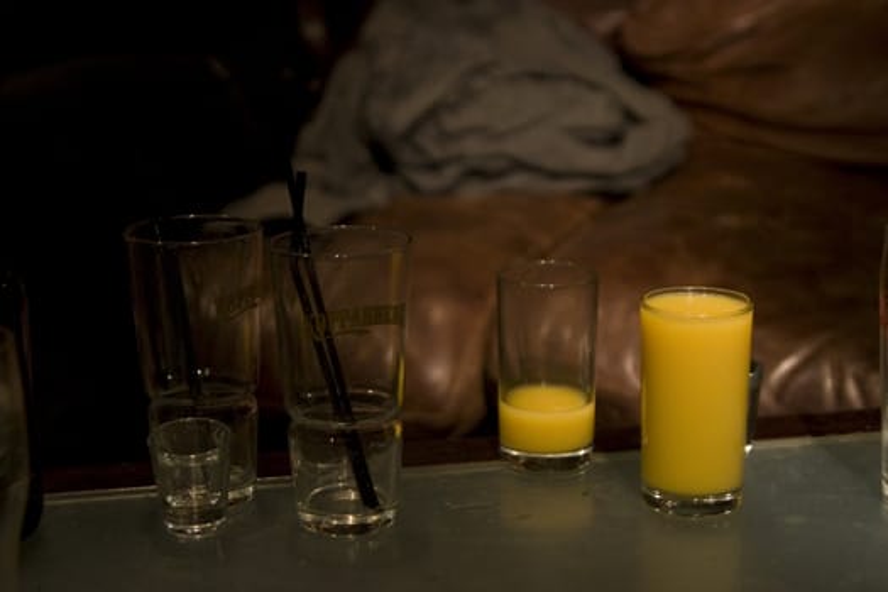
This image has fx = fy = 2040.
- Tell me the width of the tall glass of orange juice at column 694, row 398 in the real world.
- 57 millimeters
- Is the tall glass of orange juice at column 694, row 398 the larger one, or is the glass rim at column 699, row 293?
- The tall glass of orange juice
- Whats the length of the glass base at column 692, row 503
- 51 millimeters
